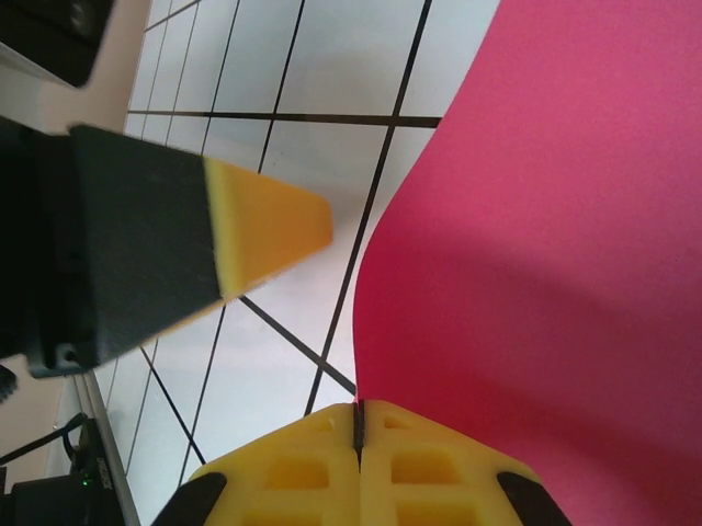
Query: Approach-axis distance from fingertips to the pink sheet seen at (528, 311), please.
(A) 2.5 centimetres (B) 4.7 centimetres
Result: (A)
Query: Where's the pink sheet relative to the claw, left or right?
(A) right (B) left
Result: (A)
Query: What up/down adjustment of the end effector, in its own frame, centers it on the pink sheet?
Result: Up by 1.4 centimetres
